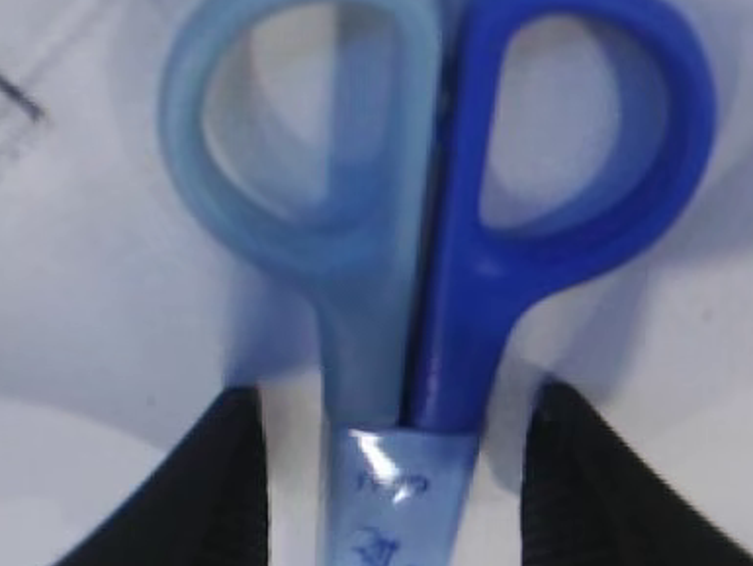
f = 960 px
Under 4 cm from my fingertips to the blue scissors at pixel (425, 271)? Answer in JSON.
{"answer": true}

